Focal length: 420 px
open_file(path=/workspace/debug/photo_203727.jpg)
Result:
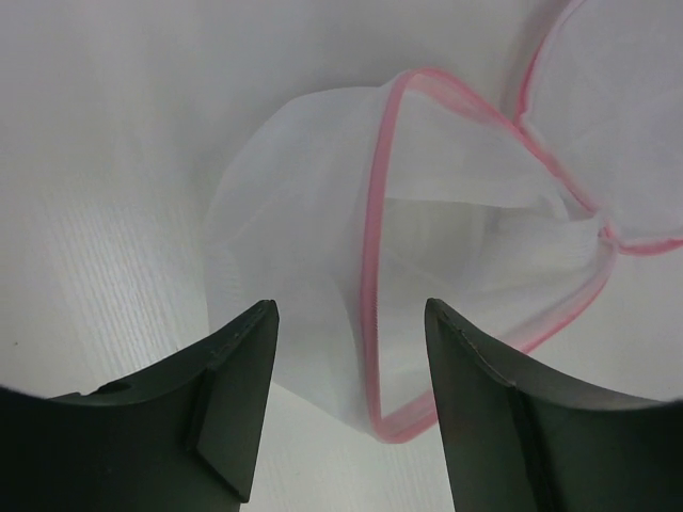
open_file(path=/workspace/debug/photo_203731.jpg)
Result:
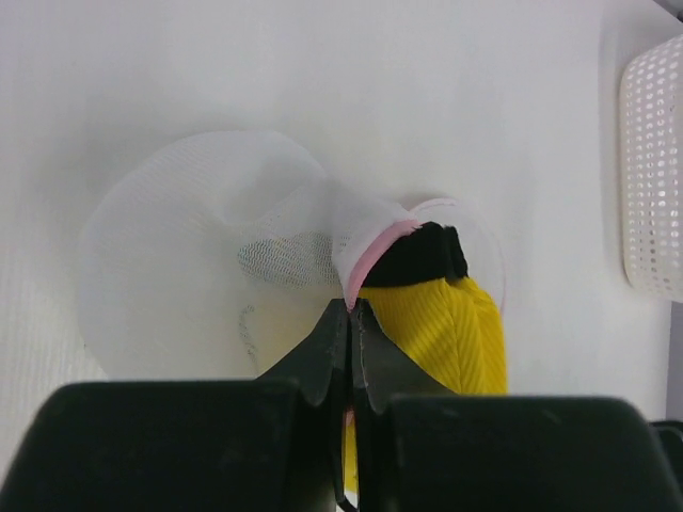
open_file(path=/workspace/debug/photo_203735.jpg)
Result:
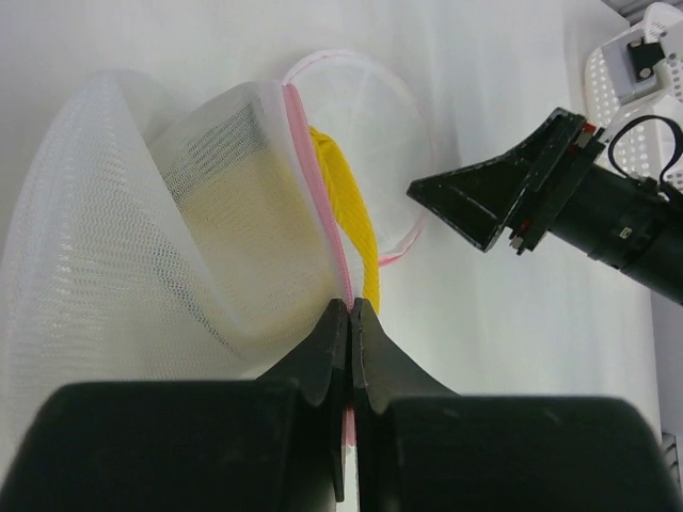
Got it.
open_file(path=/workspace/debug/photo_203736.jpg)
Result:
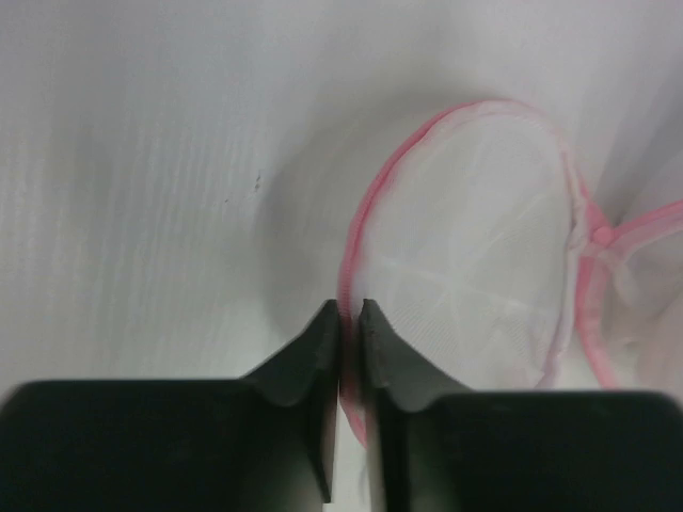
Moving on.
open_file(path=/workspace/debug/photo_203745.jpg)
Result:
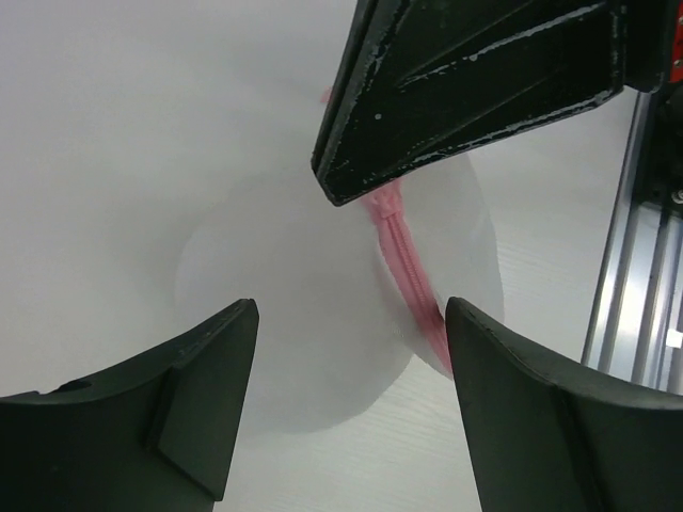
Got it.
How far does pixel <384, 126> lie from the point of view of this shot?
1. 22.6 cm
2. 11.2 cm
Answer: 2
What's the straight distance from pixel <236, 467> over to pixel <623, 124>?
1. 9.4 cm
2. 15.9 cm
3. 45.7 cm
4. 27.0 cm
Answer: 3
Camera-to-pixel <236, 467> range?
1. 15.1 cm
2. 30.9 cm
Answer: 2
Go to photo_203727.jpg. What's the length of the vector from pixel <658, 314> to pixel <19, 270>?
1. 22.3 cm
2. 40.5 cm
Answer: 2
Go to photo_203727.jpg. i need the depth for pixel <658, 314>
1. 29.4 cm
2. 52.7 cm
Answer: 1
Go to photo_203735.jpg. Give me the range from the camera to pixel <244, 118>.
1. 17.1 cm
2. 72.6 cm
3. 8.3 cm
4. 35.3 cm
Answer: 1
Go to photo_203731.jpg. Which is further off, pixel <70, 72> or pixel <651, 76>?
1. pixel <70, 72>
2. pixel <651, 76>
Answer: 2
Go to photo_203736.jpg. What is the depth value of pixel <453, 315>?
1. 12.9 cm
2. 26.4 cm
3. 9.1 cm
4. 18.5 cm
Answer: 4
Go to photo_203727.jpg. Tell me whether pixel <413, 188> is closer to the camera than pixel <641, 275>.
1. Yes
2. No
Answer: 1
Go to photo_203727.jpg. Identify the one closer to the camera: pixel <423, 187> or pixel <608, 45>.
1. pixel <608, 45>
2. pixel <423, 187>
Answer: 2
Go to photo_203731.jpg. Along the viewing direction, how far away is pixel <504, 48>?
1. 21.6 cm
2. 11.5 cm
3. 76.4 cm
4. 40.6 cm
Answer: 4
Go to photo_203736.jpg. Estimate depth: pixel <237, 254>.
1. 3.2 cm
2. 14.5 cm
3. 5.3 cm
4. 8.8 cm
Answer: 2
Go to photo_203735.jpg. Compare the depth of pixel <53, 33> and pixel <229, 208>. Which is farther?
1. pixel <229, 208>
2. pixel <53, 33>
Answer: 2
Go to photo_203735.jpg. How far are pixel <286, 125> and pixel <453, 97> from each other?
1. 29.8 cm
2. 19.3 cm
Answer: 1
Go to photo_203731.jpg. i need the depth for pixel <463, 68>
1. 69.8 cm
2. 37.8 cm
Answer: 2
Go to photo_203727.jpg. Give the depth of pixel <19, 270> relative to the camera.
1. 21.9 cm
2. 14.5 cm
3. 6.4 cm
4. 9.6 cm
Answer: 1
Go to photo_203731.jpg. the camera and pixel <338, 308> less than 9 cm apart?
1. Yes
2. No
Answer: 2
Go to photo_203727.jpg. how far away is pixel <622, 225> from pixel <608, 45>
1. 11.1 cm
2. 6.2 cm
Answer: 1
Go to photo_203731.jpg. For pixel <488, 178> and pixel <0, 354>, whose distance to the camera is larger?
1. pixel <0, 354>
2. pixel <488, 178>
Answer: 2
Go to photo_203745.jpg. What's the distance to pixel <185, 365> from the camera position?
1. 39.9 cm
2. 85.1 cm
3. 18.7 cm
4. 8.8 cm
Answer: 4
